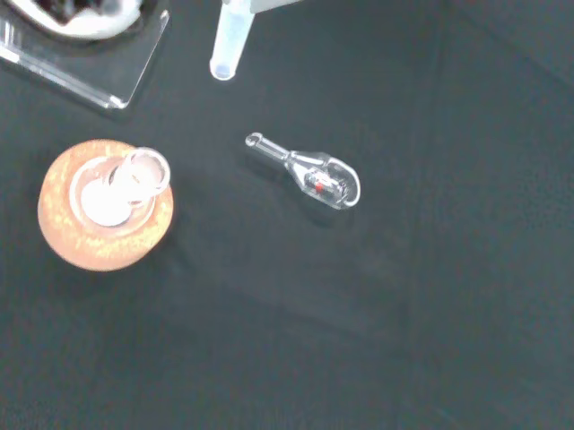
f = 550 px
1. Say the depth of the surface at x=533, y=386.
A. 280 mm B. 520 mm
B
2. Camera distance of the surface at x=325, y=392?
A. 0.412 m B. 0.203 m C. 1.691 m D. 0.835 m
A
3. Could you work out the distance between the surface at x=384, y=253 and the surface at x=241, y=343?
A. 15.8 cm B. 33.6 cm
A
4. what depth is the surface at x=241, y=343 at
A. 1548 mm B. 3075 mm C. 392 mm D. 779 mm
C
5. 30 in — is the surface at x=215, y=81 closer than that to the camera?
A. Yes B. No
A
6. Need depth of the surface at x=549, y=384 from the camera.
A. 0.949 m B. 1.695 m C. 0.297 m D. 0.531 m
D
